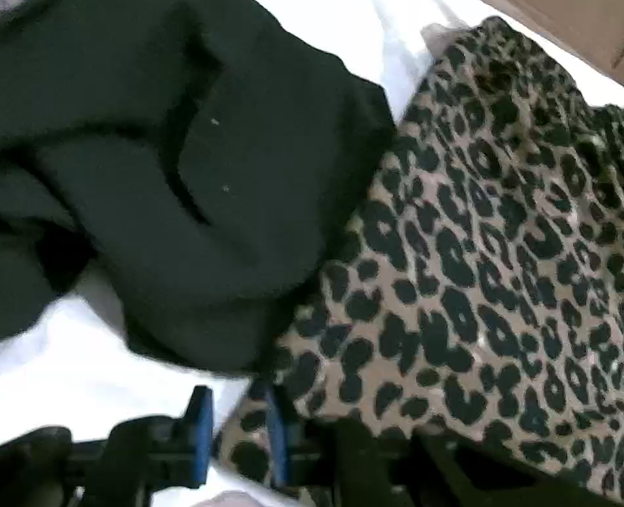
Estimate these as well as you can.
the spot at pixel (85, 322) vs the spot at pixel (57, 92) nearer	the spot at pixel (57, 92)
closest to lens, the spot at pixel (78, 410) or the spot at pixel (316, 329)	the spot at pixel (78, 410)
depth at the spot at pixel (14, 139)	14 centimeters
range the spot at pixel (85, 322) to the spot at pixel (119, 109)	9 centimeters
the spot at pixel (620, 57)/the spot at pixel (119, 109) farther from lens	the spot at pixel (620, 57)
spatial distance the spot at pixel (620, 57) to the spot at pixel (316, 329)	55 centimeters
